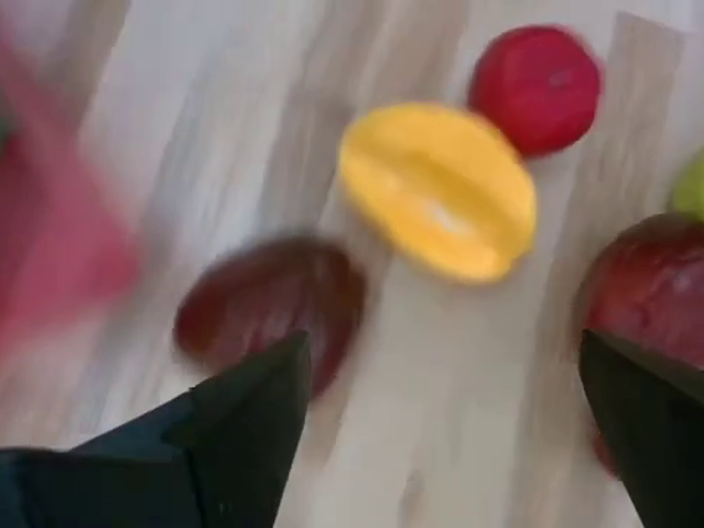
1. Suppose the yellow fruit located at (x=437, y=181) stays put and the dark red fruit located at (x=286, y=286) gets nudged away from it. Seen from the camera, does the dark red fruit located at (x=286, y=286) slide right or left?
Left.
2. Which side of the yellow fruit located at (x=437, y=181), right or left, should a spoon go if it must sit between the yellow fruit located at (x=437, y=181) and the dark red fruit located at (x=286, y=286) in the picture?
Left.
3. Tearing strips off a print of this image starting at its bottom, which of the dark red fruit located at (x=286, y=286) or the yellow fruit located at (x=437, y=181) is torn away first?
The dark red fruit.
